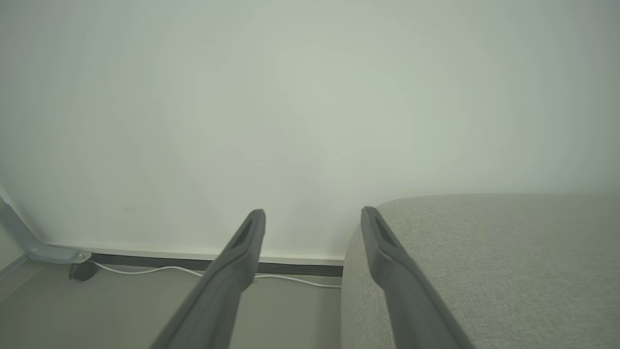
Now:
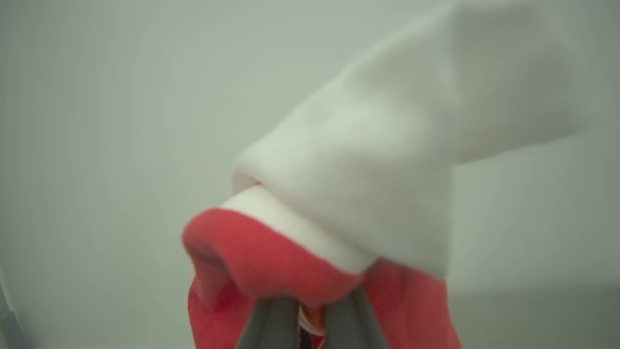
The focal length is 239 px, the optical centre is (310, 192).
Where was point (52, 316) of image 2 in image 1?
[45, 205]
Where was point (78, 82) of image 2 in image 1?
out of view
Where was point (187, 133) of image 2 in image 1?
out of view
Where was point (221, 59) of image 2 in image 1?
out of view
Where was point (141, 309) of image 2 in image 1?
[137, 196]
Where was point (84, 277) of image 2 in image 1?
[61, 157]
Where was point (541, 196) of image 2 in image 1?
out of view
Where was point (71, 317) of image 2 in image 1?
[64, 206]
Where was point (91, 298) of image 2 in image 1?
[78, 183]
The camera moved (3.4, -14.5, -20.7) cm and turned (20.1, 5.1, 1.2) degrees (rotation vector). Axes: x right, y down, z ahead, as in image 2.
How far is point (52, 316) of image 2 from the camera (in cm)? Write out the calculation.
Same point in image 1: (45, 205)
Lens distortion: too large to triangulate
Depth by eye ~ 74.5 cm
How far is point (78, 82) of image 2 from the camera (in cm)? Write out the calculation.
Same point in image 1: out of view, so can't triangulate
Depth by eye ~ 60.2 cm
